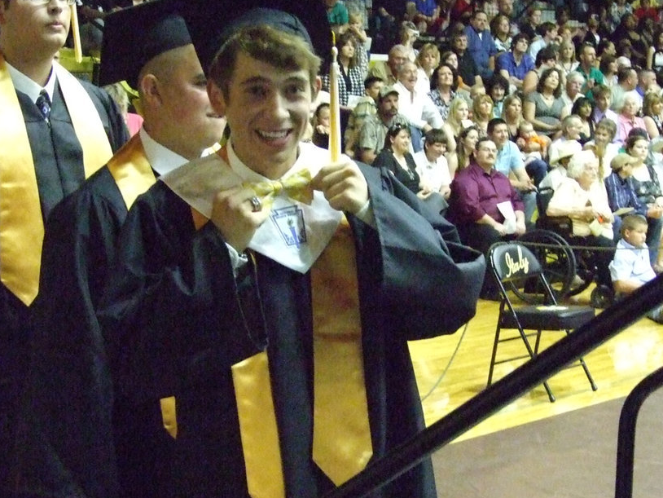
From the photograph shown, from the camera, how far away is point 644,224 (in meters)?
7.77

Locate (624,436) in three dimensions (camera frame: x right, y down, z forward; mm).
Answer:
(548, 351, 2060)

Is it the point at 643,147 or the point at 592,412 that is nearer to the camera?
the point at 592,412

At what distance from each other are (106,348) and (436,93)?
7954 millimetres

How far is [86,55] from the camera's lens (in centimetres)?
809

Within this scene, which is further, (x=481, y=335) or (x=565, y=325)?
(x=481, y=335)

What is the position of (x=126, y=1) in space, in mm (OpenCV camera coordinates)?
(-1746, -2109, 9508)

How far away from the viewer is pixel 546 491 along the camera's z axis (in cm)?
383

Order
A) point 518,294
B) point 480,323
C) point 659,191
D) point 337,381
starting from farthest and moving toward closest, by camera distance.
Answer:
point 659,191, point 480,323, point 518,294, point 337,381

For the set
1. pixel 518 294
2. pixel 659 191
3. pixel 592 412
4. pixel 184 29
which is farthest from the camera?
pixel 659 191

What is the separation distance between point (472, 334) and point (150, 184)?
16.5 feet

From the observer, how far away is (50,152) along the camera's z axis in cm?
241

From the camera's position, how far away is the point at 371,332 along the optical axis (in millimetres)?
1777

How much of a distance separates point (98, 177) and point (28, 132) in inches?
20.8

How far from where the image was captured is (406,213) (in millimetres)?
1749

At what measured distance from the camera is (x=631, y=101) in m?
10.2

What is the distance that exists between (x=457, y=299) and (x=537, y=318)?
152 inches

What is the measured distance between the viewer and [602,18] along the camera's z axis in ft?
46.7

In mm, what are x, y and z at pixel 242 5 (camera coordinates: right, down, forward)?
(-144, -394, 1805)

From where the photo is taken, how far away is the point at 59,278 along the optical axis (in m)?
1.81

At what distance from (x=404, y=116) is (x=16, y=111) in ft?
21.2

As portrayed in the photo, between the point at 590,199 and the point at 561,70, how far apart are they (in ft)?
10.5

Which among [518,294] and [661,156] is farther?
[661,156]
